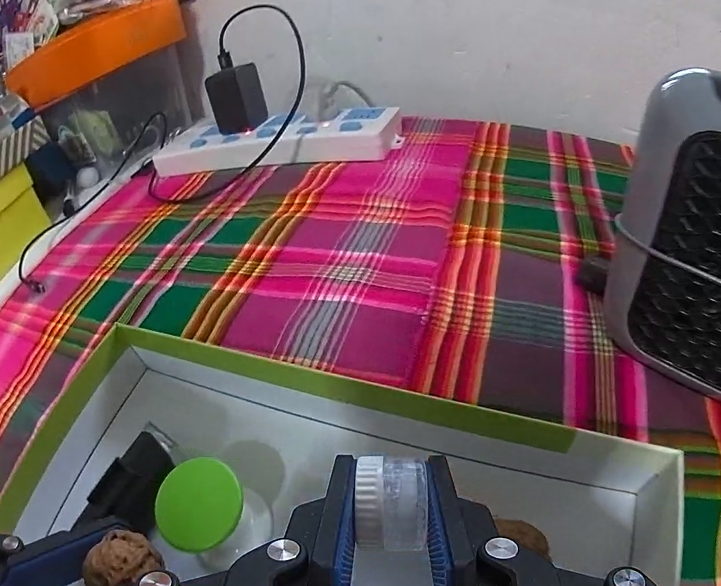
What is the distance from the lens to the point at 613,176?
294mm

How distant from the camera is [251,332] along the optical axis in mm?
207

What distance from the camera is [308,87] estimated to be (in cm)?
49.3

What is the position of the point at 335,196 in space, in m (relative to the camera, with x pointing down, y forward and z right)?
(-0.070, 0.299, -0.018)

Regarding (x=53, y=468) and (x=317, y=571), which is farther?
(x=53, y=468)

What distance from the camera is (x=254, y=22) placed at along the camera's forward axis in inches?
17.81

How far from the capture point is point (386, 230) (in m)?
0.258

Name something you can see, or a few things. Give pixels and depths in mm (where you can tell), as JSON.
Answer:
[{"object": "white ribbed lid", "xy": [369, 504], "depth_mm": 93}, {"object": "orange tray", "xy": [94, 47]}, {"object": "white power strip", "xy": [279, 140]}, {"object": "box", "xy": [319, 375], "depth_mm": 139}]

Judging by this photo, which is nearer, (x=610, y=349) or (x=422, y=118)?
(x=610, y=349)

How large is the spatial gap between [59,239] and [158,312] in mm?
251

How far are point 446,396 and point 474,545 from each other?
94 millimetres

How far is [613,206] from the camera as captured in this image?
0.259 m

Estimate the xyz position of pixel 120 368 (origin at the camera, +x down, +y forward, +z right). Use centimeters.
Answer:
(3.3, 18.3, -12.0)

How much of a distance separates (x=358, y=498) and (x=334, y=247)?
0.177m

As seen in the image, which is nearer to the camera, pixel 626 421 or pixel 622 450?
pixel 622 450

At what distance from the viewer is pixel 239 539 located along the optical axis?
0.121m

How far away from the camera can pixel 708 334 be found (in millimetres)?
121

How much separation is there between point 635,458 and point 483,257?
5.54 inches
